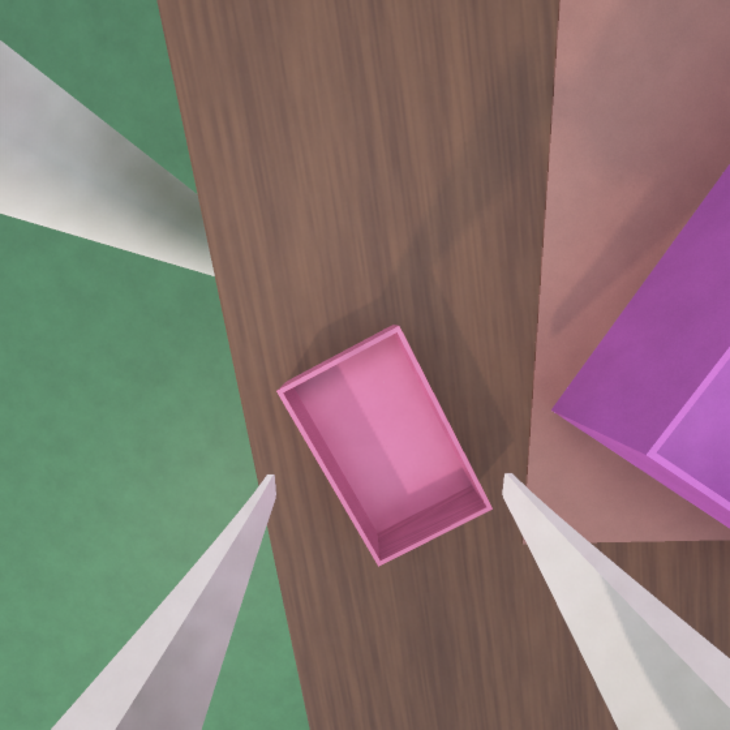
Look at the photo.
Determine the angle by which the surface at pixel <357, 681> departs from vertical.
roughly 90 deg
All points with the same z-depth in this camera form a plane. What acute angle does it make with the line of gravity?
roughly 82 deg
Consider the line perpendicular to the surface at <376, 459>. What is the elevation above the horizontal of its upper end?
roughly 90 deg
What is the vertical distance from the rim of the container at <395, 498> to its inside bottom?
roughly 1.0 inches
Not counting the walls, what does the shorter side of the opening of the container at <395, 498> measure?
roughly 2.6 inches
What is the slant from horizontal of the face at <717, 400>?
roughly 0 deg
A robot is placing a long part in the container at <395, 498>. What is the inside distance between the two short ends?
roughly 4.2 inches
